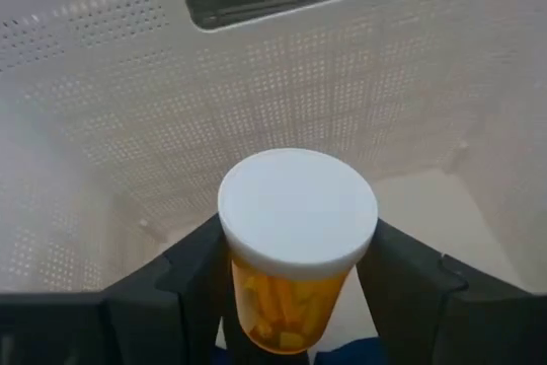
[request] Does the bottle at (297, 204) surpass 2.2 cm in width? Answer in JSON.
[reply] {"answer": true}
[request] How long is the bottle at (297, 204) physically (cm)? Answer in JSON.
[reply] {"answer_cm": 6.1}
